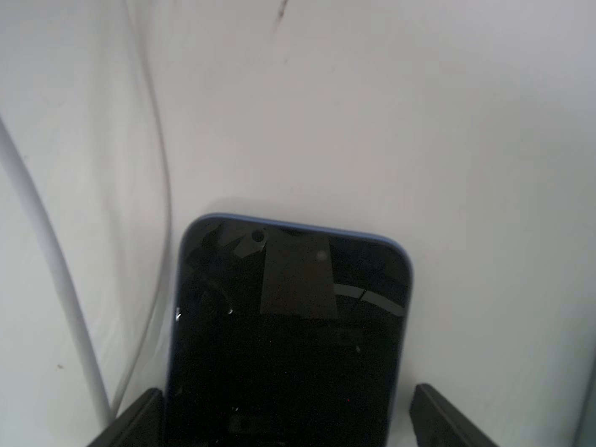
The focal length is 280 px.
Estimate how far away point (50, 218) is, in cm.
9.7
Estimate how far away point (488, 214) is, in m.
0.096
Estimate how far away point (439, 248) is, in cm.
9.6
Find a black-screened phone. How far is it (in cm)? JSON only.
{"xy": [289, 344], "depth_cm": 9.0}
